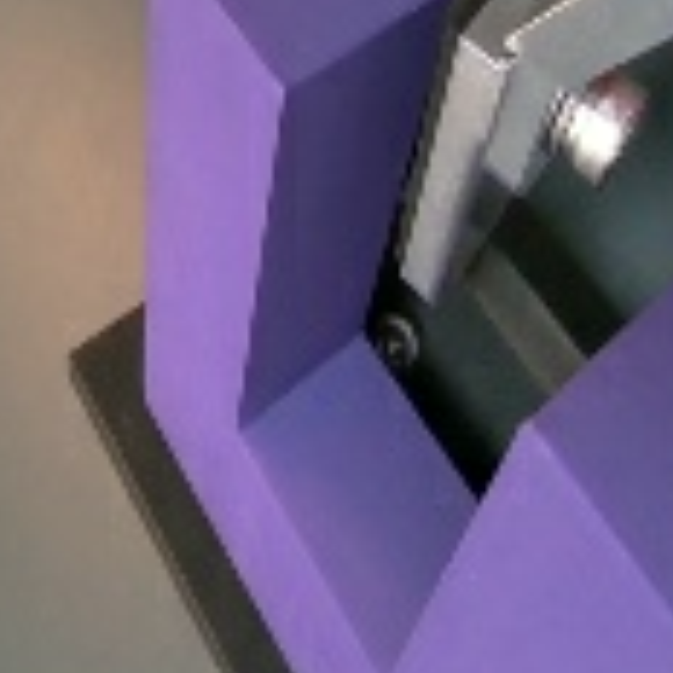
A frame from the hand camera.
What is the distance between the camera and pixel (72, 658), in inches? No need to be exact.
10
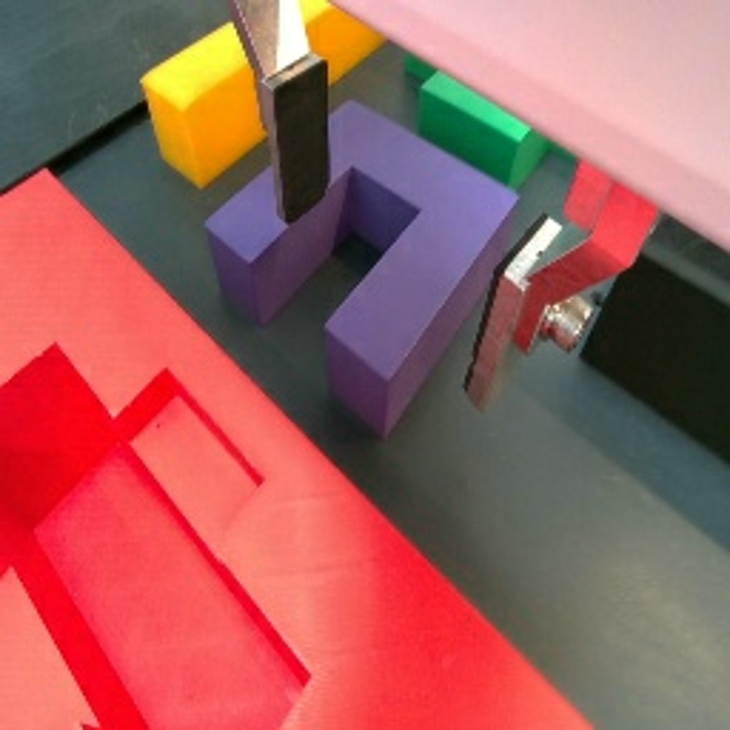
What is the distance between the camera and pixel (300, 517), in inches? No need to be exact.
4
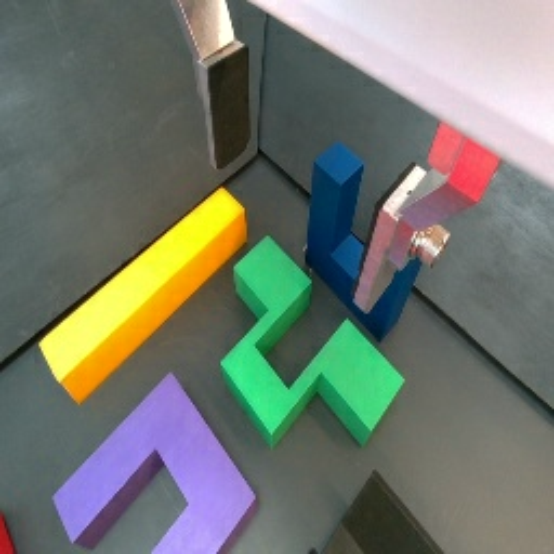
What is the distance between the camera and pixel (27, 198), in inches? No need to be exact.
12
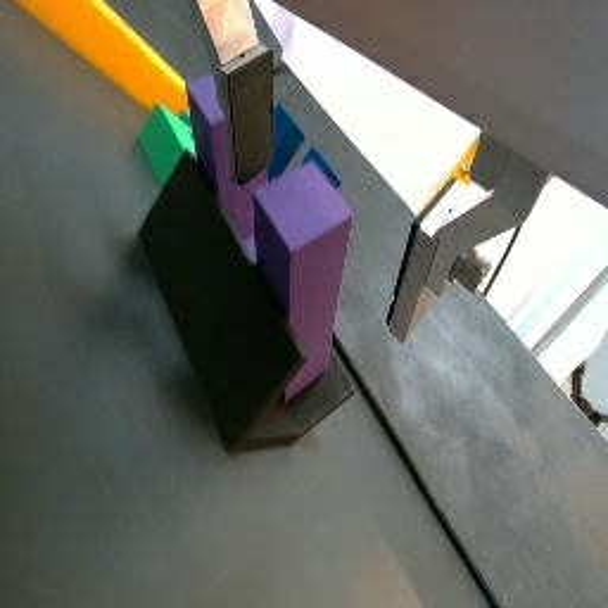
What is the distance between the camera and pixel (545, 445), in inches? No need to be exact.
15
